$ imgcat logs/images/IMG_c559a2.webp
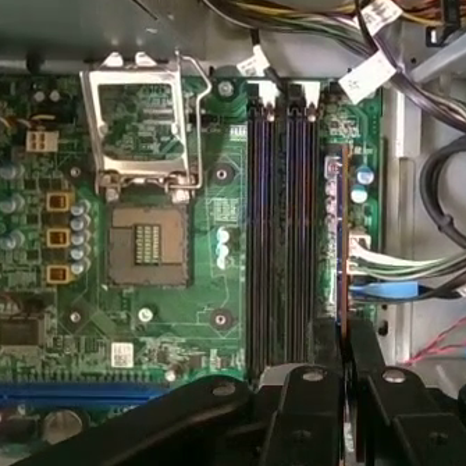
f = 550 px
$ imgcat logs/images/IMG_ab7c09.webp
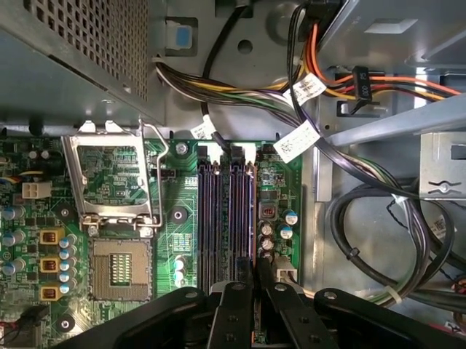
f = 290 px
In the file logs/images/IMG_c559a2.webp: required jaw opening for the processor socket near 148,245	4.0 centimetres
